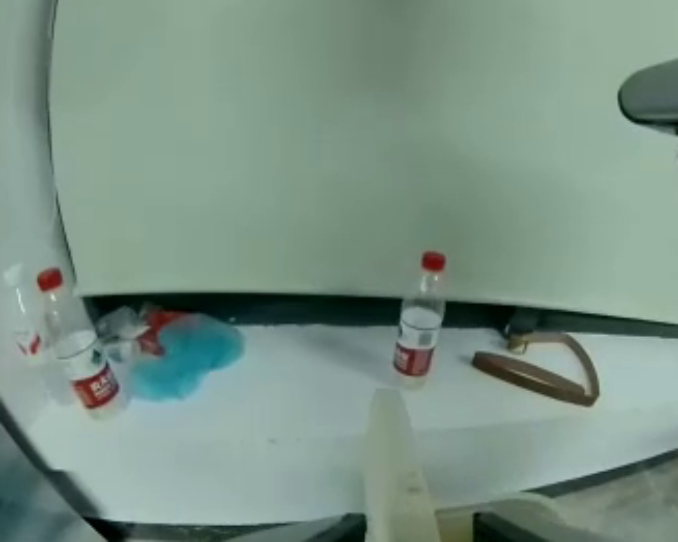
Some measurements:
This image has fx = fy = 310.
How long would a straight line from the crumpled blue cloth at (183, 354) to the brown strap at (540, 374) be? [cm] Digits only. 64.9
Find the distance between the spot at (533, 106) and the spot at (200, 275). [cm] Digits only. 59.1
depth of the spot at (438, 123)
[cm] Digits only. 45.0
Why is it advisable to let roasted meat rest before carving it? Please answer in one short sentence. Resting allows the juices to redistribute, so that the meat loses less moisture when it is carved.
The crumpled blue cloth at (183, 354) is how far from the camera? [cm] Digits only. 51.8
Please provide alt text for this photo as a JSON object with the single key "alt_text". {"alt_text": "Labelled bottles, a crumpled item and a looped strap resting on a white ledge in front of a pale panel."}
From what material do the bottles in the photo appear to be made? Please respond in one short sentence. The bottles appear to be made of clear plastic.
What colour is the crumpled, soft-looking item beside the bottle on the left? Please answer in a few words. Light blue, or turquoise.
